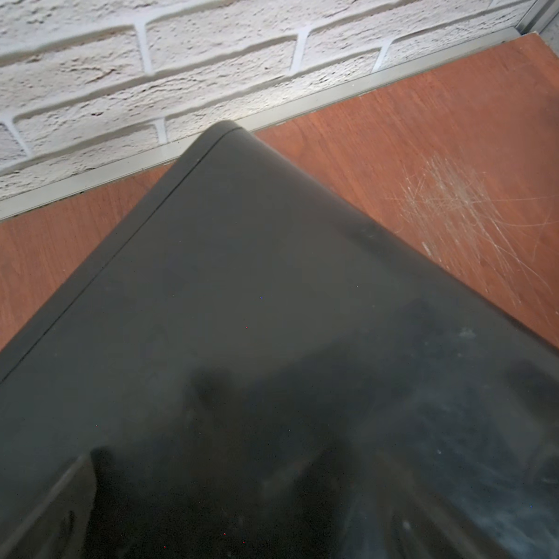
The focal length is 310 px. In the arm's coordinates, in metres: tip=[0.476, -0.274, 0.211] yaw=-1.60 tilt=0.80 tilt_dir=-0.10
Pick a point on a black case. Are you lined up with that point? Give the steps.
Black case: pixel (253, 330)
Spot straight below the gripper: (232, 454)
Gap right in the picture ~ 0.009 m
Gap up in the picture ~ 0.042 m
Picture right, in the arm's axes = (cos(yaw), sin(yaw)) = (cos(-1.60), sin(-1.60)) = (-0.029, -1.000)
Picture up, in the arm's axes = (-sin(yaw), cos(yaw)) = (1.000, -0.029)
Move = gap right * picture right + gap up * picture up = 0.009 * (-0.029, -1.000) + 0.042 * (1.000, -0.029) = (0.042, -0.010) m
Target = tip + move = (0.476, -0.274) + (0.042, -0.010) = (0.518, -0.284) m
Distance to move = sqrt(0.042**2 + (-0.010)**2) = 0.043 m
Lined up (within 0.02 m)? 0.043 >= 0.02, so no
